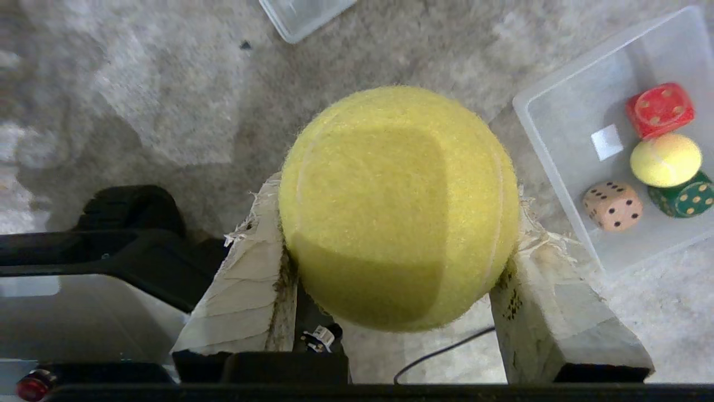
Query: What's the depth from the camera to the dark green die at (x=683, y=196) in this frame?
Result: 43.5 cm
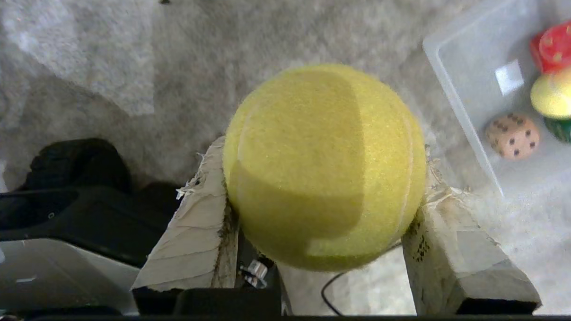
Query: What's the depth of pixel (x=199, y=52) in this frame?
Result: 42.0 cm
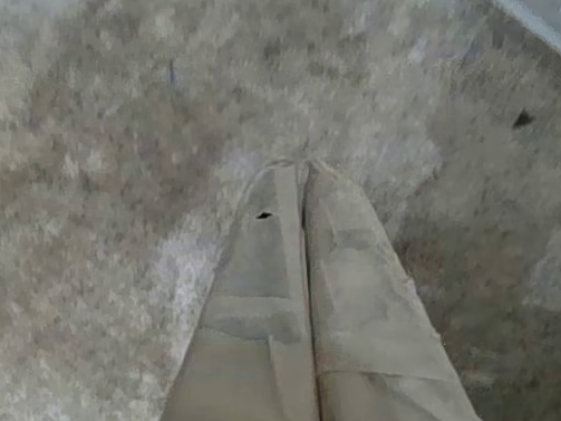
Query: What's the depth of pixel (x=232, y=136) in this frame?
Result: 51.4 cm
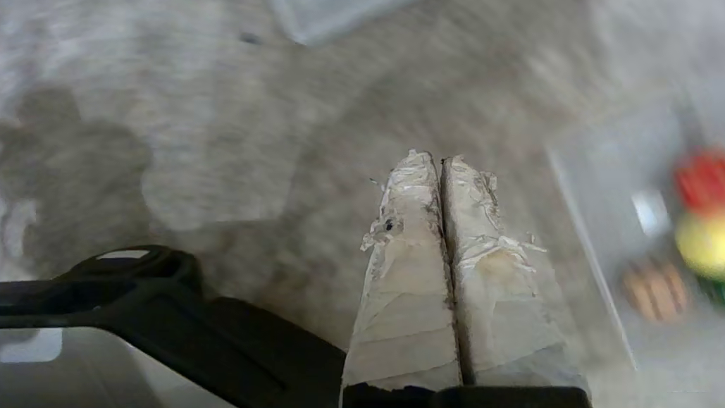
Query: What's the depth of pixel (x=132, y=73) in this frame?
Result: 52.2 cm
